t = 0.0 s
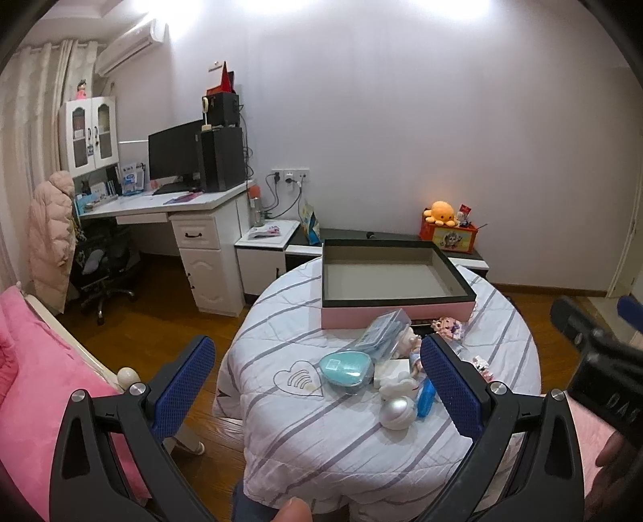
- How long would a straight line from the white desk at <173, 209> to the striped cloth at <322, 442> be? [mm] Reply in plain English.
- Straight line: 1283 mm.
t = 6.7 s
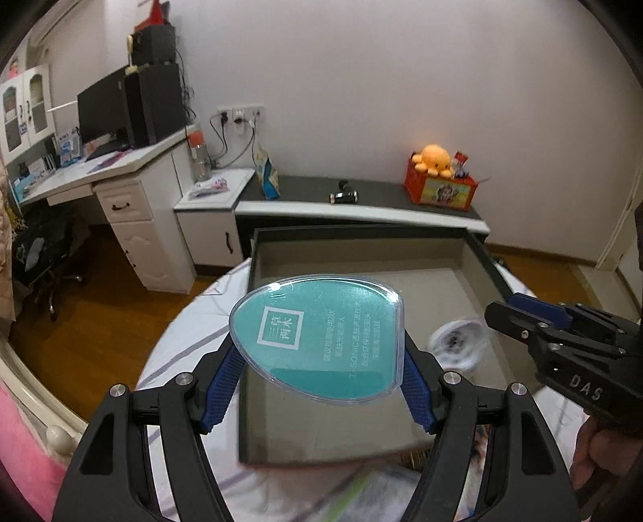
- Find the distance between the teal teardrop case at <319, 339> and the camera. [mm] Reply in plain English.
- Approximately 87 mm.
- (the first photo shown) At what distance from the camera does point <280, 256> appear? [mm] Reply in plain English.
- 1354 mm from the camera.
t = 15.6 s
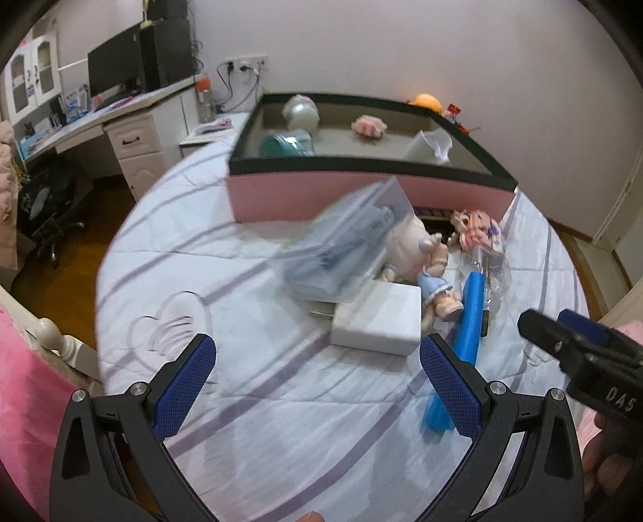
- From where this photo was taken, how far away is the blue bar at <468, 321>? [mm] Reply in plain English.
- Around 124 mm.
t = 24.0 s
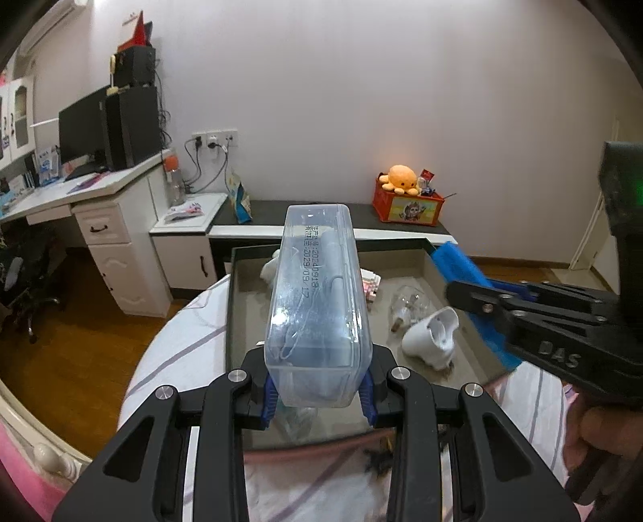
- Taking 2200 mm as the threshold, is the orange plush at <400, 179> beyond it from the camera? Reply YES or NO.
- NO
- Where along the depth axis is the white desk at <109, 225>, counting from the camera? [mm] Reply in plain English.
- About 728 mm from the camera.
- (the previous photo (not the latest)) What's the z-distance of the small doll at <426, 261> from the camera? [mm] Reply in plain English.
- 148 mm from the camera.
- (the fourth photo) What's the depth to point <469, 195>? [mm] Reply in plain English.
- The camera is 1318 mm from point <469, 195>.
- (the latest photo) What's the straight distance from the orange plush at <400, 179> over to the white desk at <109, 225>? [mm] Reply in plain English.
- 1286 mm or so.
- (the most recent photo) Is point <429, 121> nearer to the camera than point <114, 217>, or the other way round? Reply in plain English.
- That would be point <114, 217>.
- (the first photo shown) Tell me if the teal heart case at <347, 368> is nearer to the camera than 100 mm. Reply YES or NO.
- NO
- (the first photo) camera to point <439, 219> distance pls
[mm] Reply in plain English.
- 1265 mm or so.
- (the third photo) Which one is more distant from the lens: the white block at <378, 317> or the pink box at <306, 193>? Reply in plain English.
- That's the pink box.
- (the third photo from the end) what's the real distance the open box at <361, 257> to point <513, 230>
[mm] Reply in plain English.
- Estimated: 1722 mm.
